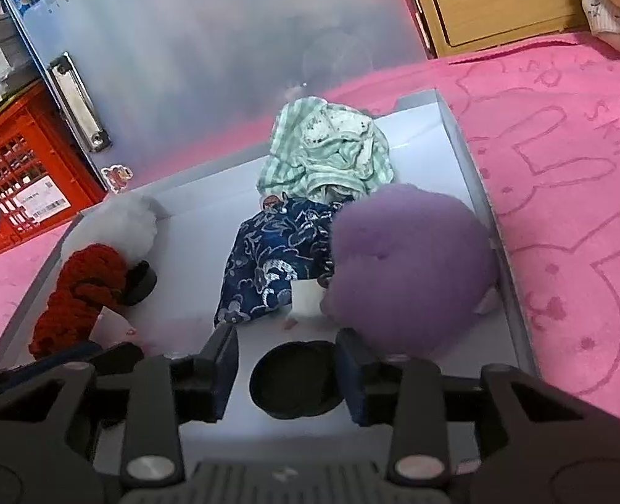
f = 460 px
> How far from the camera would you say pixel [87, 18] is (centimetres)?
About 33.9 centimetres
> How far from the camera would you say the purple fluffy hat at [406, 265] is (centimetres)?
About 16.9 centimetres
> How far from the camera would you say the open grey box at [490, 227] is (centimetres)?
About 17.9 centimetres
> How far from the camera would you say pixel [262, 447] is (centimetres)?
About 17.4 centimetres
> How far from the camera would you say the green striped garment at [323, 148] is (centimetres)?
About 21.7 centimetres
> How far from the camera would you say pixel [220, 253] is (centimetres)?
About 28.2 centimetres
